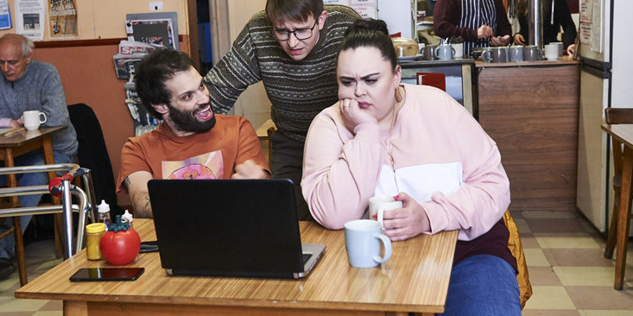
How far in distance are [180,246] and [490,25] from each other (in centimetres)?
451

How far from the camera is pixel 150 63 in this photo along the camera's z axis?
199 cm

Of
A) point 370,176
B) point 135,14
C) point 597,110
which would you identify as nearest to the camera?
point 370,176

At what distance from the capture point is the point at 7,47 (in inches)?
154

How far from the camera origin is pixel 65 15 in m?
4.67

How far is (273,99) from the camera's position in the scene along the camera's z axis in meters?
2.50

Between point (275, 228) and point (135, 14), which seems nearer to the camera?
point (275, 228)

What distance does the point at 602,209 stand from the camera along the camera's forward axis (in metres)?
3.78

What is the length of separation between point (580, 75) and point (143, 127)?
2.76m

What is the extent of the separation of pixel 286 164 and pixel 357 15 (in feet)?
1.94

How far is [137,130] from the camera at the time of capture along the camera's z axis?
15.0 ft

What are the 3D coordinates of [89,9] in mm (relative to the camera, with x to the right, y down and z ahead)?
(-1535, -1001, 4662)

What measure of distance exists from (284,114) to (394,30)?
2723 millimetres

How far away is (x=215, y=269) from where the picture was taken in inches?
50.3

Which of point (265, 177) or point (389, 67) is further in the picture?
point (265, 177)

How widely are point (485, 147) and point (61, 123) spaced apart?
280cm

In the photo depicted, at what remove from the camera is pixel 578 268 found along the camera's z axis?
133 inches

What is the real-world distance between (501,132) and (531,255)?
3.29 ft

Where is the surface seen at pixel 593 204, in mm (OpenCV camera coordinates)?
(1541, 257, 3928)

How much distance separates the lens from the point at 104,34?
4.69m

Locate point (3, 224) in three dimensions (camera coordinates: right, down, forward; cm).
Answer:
(-154, 32, 337)

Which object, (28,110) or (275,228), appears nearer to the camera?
(275,228)

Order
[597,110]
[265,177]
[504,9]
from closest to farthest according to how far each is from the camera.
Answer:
[265,177] < [597,110] < [504,9]
